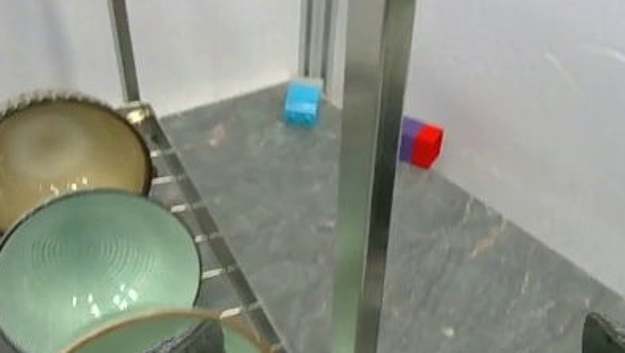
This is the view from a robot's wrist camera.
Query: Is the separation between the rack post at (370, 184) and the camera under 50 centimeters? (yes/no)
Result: yes
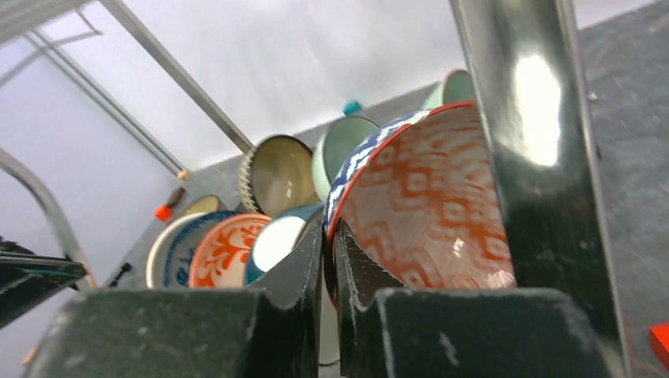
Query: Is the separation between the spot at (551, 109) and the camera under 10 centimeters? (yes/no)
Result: yes
